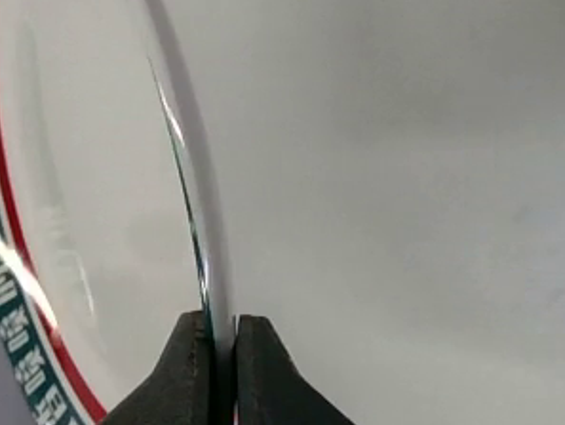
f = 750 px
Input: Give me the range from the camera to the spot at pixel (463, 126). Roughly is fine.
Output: 34 centimeters.
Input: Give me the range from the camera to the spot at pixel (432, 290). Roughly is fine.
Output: 38 centimeters.
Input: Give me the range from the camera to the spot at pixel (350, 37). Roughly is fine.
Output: 38 centimeters.
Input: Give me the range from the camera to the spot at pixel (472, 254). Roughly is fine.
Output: 35 centimeters.
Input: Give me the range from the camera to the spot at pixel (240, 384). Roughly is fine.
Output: 11 centimeters.
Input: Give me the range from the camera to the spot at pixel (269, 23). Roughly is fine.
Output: 42 centimeters.
